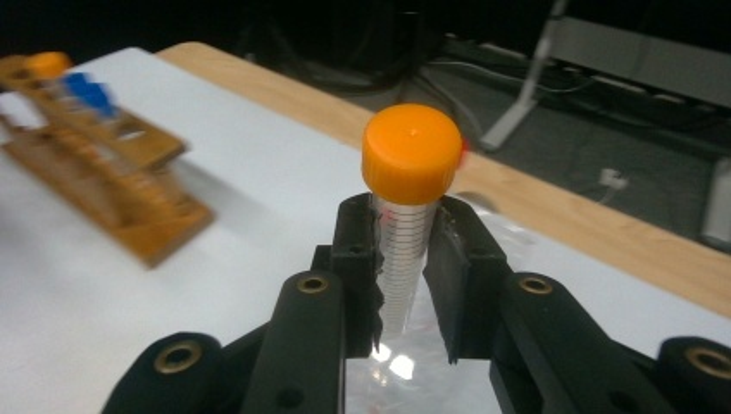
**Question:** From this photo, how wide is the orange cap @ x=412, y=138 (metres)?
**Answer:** 0.017 metres.

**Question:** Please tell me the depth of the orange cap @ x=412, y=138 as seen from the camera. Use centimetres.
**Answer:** 6.5 centimetres.

